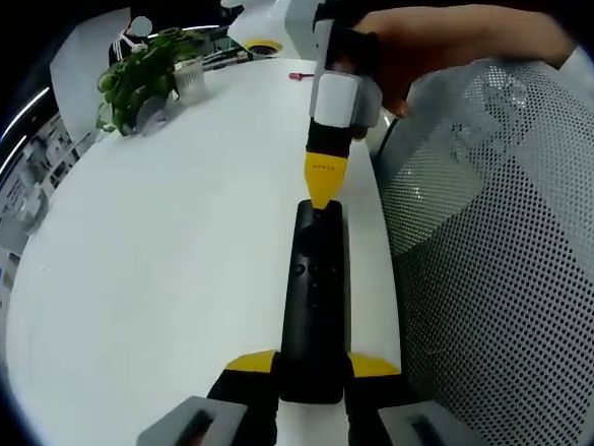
Query: How far does pixel (x=216, y=395) sit from the white table at (x=160, y=269)?
Result: Approximately 14.9 cm.
Query: How far away does the white table at (x=160, y=269) sit from the point where this was shot?
Result: Looks like 16.9 cm.
Query: What's the camera depth reading for the remote at (x=314, y=300)?
Result: About 13.0 cm.
Query: Report the depth value at pixel (x=265, y=178).
Result: Close to 23.3 cm.
Query: Next, the distance between the remote at (x=314, y=300) and pixel (x=269, y=199).
Result: Approximately 11.4 cm.
Query: Hey, which is nearer the camera, pixel (x=237, y=270) or pixel (x=269, y=199)?
Result: Pixel (x=237, y=270) is nearer the lens.
